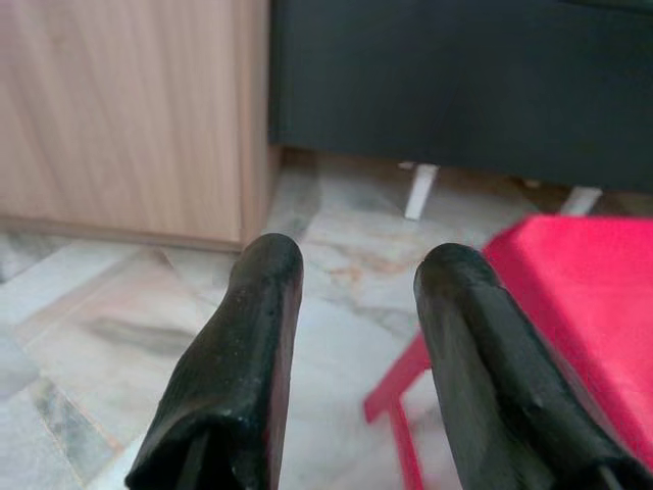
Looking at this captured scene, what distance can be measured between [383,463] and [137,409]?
375mm

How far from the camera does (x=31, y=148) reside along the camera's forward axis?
0.65 m

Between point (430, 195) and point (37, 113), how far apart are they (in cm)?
87.5

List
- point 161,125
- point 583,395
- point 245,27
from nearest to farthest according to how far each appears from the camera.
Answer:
point 583,395, point 245,27, point 161,125

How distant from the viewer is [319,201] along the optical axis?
3.406ft

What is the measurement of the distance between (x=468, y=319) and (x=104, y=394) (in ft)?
2.31

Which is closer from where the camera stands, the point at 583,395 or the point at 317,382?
the point at 583,395

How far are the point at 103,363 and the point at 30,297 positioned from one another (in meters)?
0.21

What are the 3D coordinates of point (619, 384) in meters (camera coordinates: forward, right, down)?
(0.248, 0.172, 0.084)

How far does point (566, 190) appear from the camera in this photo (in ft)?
4.05

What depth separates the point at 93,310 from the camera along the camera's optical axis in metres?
0.73

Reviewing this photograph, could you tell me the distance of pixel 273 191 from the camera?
3.249 ft

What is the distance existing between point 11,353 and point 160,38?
543 mm

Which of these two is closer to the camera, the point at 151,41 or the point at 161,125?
the point at 151,41

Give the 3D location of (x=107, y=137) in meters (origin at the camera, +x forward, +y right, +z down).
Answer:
(0.631, -0.346, -0.166)

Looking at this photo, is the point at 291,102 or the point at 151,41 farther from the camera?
the point at 291,102

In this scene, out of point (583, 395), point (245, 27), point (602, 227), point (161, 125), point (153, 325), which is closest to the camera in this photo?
point (583, 395)

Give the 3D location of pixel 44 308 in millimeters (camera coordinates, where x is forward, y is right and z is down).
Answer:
(720, -507, 112)

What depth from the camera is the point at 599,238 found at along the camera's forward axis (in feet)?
1.16

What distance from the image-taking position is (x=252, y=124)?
0.64 m

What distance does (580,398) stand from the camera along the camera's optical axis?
0.198 feet

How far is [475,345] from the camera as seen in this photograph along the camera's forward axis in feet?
0.22

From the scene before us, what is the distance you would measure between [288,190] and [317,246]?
0.21 meters
